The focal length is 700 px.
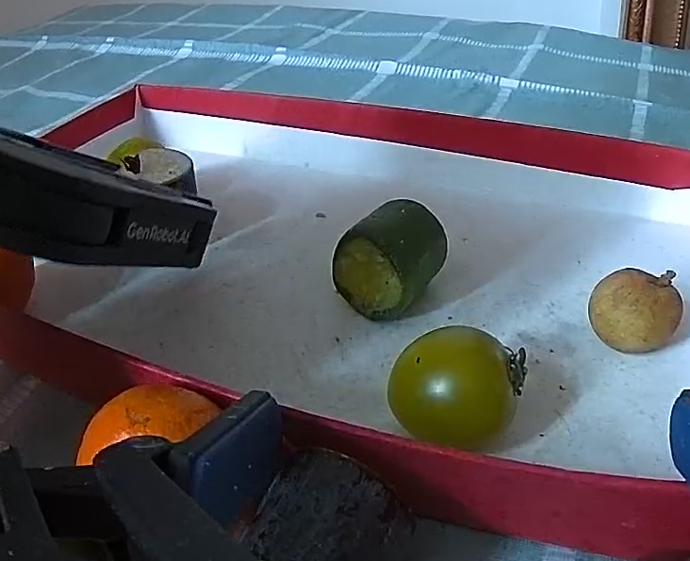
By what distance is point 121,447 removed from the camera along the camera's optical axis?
0.10m

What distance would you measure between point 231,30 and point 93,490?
0.57 m

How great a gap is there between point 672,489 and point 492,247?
15.4cm

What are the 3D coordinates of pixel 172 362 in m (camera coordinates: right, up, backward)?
(-0.058, -0.027, -0.229)

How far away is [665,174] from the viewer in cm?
27.5

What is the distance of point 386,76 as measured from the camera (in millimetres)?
470

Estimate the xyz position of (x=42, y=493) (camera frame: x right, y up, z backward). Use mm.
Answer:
(-41, -28, -86)

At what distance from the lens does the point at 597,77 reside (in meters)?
0.46

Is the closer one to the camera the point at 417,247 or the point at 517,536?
the point at 517,536

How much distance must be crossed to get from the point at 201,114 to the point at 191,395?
0.23 metres

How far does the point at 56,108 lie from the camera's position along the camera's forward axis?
45.2 centimetres

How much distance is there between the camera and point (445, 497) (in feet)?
0.53

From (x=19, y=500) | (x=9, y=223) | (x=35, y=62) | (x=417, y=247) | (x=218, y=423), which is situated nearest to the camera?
(x=19, y=500)

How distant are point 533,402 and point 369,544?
3.34 inches

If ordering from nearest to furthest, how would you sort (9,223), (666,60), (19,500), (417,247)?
1. (19,500)
2. (9,223)
3. (417,247)
4. (666,60)

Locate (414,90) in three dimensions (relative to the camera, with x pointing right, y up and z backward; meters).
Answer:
(0.043, 0.123, -0.446)

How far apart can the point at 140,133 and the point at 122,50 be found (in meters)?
0.23

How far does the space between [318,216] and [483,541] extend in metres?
0.17

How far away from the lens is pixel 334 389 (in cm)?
21.6

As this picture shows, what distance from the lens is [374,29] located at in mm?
580

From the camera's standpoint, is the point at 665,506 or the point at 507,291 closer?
the point at 665,506

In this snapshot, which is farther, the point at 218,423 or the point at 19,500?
the point at 218,423

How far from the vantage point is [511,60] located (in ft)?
1.61
